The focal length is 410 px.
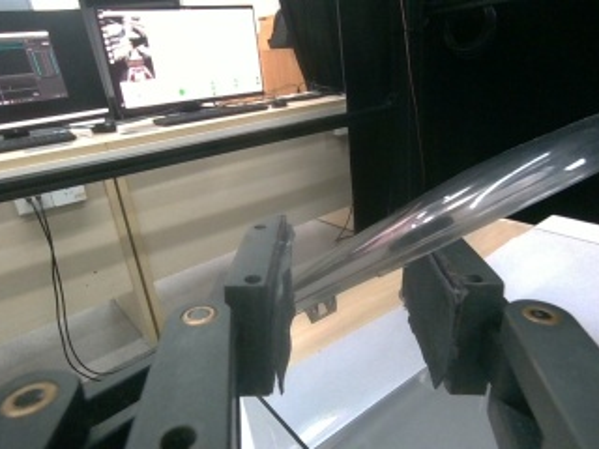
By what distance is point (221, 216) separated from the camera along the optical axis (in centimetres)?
149.3

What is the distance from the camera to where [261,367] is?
7.8 cm

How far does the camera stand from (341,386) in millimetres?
292

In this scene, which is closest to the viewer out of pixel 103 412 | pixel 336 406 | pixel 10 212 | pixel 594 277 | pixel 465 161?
pixel 103 412

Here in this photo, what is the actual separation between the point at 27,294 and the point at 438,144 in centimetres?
139.2

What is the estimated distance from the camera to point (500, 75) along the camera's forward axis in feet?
4.077

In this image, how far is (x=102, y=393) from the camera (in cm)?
6.4

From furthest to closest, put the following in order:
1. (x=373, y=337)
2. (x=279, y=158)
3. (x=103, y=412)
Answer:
(x=279, y=158) → (x=373, y=337) → (x=103, y=412)

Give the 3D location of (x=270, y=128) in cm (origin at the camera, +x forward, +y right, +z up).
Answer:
(110.2, -7.8, 26.1)

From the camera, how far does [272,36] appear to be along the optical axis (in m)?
2.048

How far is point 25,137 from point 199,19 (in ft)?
2.437

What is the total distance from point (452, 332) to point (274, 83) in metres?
2.039

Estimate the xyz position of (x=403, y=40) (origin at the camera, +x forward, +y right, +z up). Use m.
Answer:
(1.265, 0.327, 0.579)

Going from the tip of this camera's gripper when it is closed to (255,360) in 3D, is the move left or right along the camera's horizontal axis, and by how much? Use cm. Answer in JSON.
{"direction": "left", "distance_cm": 2.0}

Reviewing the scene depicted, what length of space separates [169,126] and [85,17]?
0.442 metres

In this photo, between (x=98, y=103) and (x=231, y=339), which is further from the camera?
(x=98, y=103)

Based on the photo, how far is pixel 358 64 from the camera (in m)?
1.257

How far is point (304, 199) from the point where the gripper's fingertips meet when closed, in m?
1.585

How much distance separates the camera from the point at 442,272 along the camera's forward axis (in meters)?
0.082

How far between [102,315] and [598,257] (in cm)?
165.7

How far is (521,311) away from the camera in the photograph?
6.9 centimetres

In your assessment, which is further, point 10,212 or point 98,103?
point 98,103

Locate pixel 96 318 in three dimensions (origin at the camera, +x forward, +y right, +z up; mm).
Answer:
(1595, -792, -369)

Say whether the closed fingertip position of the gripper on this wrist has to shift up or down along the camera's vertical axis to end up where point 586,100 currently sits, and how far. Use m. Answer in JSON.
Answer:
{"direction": "up", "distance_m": 0.348}

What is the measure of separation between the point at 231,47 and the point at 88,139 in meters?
0.690

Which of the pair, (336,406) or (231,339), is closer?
(231,339)

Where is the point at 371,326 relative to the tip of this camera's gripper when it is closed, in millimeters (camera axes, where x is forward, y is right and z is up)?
(237, 51, -81)
